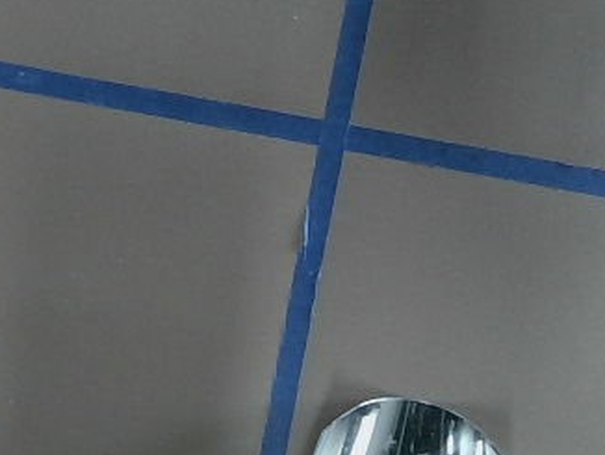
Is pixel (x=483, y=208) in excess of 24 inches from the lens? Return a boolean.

False

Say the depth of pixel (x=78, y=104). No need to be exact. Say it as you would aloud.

Thirteen inches.

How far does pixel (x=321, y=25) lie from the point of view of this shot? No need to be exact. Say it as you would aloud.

Thirteen inches.

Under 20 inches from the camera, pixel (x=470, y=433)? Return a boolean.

True

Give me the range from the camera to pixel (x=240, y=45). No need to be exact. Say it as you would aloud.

Thirteen inches.

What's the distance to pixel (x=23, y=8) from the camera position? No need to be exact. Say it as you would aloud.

Thirteen inches.

